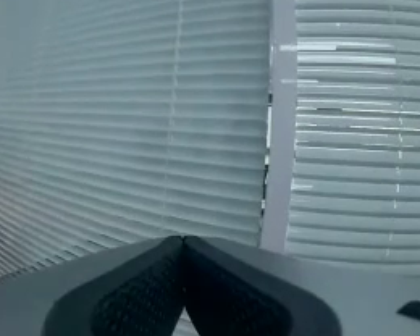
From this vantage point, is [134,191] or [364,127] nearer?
[364,127]

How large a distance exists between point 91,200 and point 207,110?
0.872ft

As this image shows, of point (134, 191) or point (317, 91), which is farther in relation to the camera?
point (134, 191)

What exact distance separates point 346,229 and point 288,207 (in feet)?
0.271

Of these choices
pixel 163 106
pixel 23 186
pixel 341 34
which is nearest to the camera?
pixel 341 34

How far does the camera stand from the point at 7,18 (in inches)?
17.60

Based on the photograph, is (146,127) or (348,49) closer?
(348,49)

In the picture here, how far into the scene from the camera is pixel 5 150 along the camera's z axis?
469 mm

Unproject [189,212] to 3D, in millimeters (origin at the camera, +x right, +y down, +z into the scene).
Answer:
(-30, 67, 370)

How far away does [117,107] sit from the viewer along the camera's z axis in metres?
0.385

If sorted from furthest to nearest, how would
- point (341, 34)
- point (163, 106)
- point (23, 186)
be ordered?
point (23, 186) → point (163, 106) → point (341, 34)

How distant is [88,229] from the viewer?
0.423 metres

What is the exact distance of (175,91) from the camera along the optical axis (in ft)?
1.169

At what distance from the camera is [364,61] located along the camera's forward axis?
0.277 m

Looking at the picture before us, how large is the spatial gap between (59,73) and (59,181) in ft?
0.727

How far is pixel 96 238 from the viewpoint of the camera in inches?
16.54

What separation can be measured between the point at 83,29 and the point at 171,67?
0.738ft

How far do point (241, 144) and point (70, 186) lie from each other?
329 mm

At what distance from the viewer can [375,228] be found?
0.297 metres

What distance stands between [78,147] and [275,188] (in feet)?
1.138

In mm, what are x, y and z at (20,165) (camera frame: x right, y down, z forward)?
(-423, 11, 459)

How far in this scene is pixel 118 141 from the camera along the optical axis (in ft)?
1.280

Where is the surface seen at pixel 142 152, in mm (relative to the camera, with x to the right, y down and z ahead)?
(-107, -23, 381)
